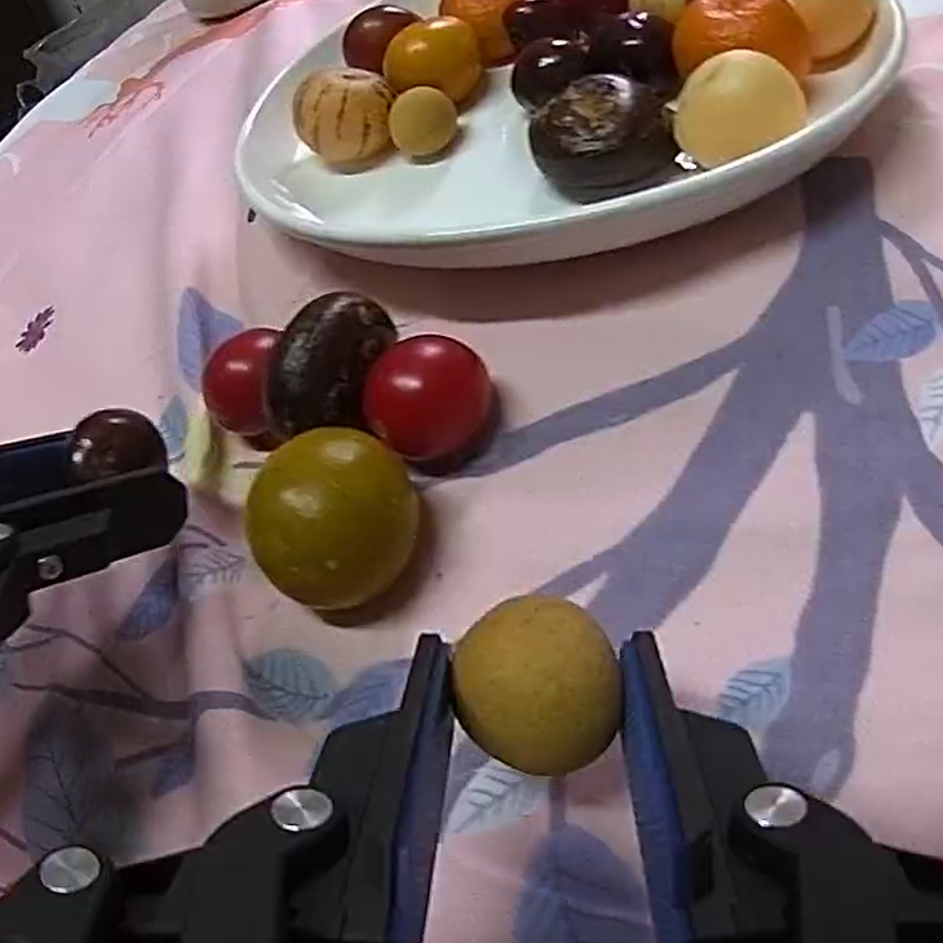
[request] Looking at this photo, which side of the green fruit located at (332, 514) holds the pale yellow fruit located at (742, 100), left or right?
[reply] right
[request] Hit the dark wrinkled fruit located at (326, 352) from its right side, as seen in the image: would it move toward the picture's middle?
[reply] no
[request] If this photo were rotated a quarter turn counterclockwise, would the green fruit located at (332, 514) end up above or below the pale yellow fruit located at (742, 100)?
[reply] below
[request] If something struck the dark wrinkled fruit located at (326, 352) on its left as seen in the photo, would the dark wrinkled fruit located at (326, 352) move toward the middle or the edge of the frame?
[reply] the middle
